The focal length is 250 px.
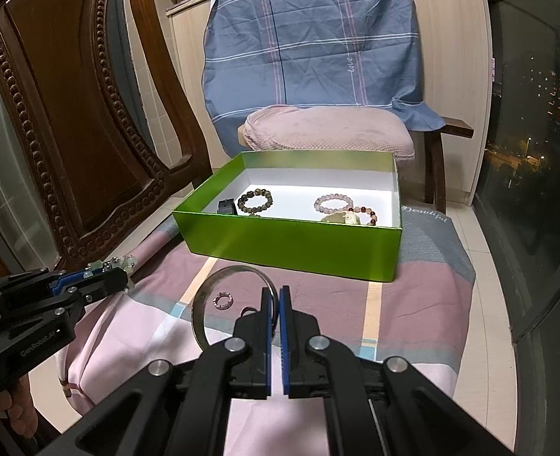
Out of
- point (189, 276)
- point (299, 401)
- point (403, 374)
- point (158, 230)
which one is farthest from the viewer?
point (158, 230)

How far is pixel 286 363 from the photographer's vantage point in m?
0.074

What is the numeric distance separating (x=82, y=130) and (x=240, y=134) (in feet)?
1.242

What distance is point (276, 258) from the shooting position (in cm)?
28.2

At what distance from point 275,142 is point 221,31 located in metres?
0.865

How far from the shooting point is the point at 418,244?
27.4 cm

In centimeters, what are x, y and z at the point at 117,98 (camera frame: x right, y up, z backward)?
(-22.8, 18.4, -26.2)

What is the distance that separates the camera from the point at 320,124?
20.11 inches

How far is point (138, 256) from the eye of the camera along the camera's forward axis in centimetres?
29.7

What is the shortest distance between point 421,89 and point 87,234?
112.4cm

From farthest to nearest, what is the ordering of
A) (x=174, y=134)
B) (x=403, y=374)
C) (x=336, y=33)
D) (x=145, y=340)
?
(x=174, y=134) → (x=336, y=33) → (x=145, y=340) → (x=403, y=374)

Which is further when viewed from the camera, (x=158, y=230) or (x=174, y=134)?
(x=174, y=134)

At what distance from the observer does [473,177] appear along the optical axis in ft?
3.025

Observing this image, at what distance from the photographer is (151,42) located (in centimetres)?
29.1

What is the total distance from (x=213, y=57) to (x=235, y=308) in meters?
1.091

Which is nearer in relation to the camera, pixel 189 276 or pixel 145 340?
pixel 145 340

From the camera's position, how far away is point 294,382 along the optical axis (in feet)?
0.217

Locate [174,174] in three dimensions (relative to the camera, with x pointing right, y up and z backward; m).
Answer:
(-0.169, 0.086, -0.368)

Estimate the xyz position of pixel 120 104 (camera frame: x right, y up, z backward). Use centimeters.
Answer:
(-22.4, 17.5, -26.8)

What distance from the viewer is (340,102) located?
0.895 metres

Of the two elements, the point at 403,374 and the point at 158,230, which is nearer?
the point at 403,374

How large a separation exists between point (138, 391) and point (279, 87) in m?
1.076

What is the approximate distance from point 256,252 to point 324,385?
0.747 feet
